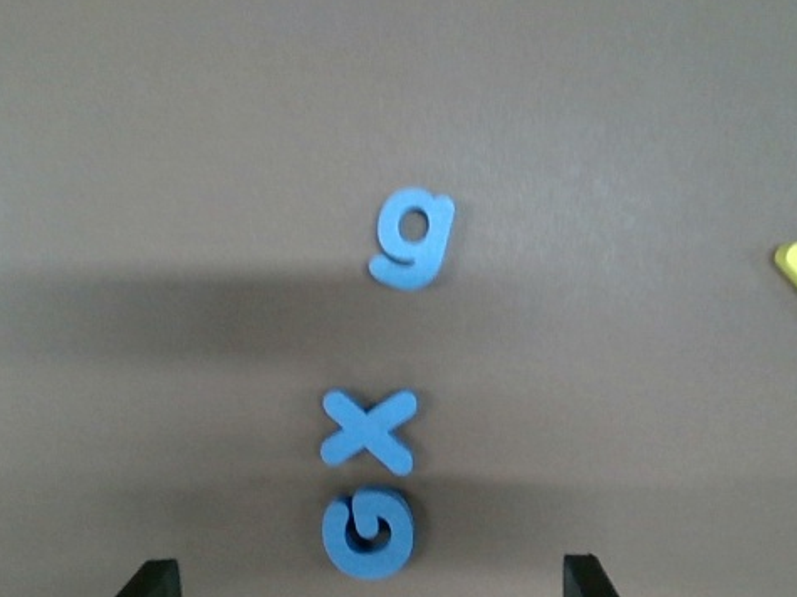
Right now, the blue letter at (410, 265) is ninety-five millimetres from the gripper tips.
